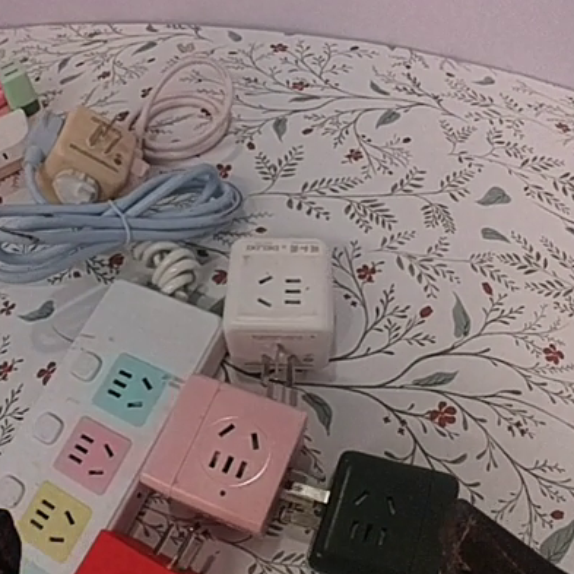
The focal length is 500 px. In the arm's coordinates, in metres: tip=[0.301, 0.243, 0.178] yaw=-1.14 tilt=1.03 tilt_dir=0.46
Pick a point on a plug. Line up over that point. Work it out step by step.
Plug: pixel (218, 460)
Going straight down, the gripper lands at: (247, 564)
Offset right in the picture ≈ -0.009 m
Offset up in the picture ≈ 0.044 m
Picture right, in the arm's axes = (cos(yaw), sin(yaw)) = (cos(-1.14), sin(-1.14)) = (0.418, -0.909)
Picture up, in the arm's axes = (-sin(yaw), cos(yaw)) = (0.909, 0.418)
Move = offset right · picture right + offset up · picture up = -0.009 · (0.418, -0.909) + 0.044 · (0.909, 0.418) = (0.036, 0.027) m
Target = tip + move = (0.301, 0.243) + (0.036, 0.027) = (0.337, 0.270) m
Length of the move = √(0.036² + 0.027²) = 0.045 m
Lined up before moving (within 0.02 m)? 0.045 ≥ 0.02, so no
